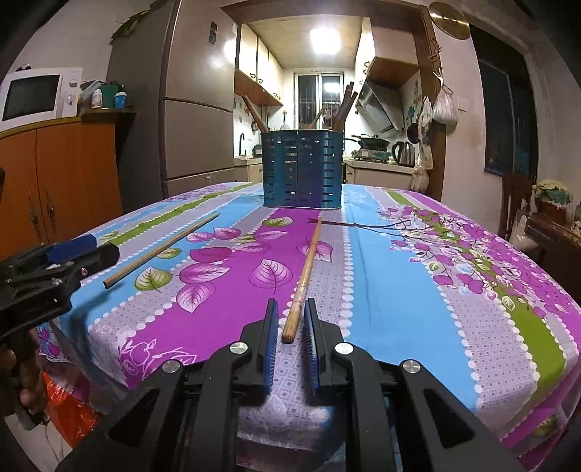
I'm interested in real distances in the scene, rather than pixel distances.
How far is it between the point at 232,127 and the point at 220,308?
1.297m

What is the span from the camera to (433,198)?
1.215m

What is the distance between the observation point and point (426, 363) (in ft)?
0.290

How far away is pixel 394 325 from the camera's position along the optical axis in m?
0.118

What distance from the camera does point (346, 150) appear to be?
3147 mm

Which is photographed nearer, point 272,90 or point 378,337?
point 378,337

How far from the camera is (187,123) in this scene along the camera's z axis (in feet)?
2.627

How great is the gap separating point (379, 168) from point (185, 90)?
4.333 feet

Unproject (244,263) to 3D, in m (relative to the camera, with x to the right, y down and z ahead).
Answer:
(-0.040, 0.014, 0.198)

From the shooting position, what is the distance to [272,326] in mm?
97

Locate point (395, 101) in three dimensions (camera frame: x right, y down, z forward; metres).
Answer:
(1.052, -1.442, 1.676)

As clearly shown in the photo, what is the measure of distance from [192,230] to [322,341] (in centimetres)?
25.6

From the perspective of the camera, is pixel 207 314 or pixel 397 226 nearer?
pixel 207 314

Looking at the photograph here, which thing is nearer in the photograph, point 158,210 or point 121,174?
point 158,210

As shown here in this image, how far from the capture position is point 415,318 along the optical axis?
0.400ft

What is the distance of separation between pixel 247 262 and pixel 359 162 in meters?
1.507

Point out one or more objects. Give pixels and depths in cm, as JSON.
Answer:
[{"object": "blue holder", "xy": [302, 170], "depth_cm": 36.9}, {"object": "chopstick", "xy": [304, 277], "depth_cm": 17.0}]

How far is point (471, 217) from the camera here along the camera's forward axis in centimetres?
115.6
